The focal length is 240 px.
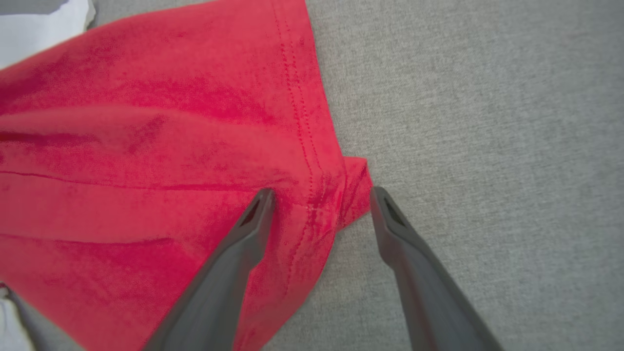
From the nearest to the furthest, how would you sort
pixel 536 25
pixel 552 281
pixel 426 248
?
pixel 426 248, pixel 552 281, pixel 536 25

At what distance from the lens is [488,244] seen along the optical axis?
0.110 metres

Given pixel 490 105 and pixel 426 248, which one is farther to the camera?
pixel 490 105

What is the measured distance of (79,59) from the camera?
117mm

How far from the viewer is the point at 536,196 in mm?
110

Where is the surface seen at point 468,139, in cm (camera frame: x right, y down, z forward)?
(7.8, -1.7, 11.7)

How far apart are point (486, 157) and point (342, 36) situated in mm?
101

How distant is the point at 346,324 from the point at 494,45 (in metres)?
0.164

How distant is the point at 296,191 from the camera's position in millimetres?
104

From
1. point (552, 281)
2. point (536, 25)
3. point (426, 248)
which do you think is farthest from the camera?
point (536, 25)

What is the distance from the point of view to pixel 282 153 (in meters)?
0.109

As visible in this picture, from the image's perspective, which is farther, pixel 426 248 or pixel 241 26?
pixel 241 26

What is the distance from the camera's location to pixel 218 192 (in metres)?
0.113

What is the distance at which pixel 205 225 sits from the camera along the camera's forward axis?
0.355 ft

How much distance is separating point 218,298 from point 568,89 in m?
0.182

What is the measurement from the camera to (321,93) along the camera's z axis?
119mm

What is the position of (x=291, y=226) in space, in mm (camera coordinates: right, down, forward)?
(-9, 23, 105)

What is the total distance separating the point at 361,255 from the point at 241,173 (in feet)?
0.228

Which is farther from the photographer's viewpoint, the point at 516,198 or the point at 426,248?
the point at 516,198

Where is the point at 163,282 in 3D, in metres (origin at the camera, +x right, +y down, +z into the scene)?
(-0.069, 0.051, 0.110)

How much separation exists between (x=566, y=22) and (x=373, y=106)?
4.72 inches

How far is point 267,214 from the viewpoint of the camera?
0.094 metres

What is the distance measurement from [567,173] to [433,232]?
71mm
